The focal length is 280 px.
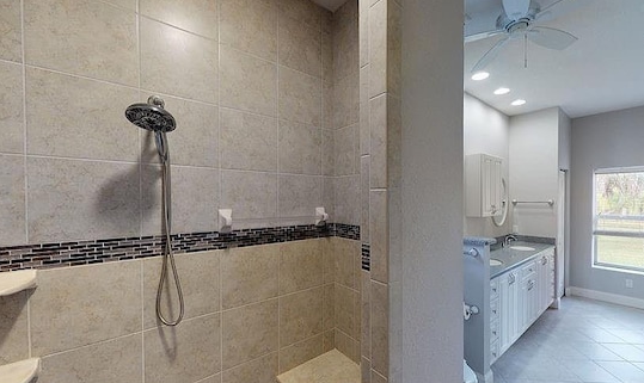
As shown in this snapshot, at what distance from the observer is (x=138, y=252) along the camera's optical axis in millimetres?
1189

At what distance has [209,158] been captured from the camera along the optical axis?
1390mm

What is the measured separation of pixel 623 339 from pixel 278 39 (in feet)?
15.3

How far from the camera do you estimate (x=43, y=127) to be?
1018 millimetres

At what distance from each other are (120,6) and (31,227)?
942mm

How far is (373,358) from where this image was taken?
0.89 m

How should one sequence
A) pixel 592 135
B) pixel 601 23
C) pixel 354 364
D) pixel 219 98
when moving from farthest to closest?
pixel 592 135
pixel 601 23
pixel 354 364
pixel 219 98

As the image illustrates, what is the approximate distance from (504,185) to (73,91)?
480cm

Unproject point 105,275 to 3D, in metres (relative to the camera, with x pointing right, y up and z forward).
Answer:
(-0.88, -0.34, 1.11)

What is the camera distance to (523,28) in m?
1.92

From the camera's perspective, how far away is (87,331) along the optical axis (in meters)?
1.07

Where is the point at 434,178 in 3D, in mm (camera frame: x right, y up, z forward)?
(413, 46, 1037)

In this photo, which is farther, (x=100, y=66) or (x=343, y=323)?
(x=343, y=323)

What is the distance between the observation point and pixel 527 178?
4.20 m

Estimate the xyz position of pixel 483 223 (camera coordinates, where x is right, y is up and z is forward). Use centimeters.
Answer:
(208, -43, 362)

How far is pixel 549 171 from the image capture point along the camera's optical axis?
3.98 meters

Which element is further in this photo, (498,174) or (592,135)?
(592,135)

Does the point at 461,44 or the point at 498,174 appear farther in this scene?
the point at 498,174

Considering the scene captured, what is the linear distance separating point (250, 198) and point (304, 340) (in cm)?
94

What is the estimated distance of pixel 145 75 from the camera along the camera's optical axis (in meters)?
1.23

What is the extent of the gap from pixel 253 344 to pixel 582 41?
3374 millimetres

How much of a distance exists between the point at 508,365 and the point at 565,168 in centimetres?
332

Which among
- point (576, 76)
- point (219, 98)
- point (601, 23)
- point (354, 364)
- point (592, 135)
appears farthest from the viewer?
point (592, 135)
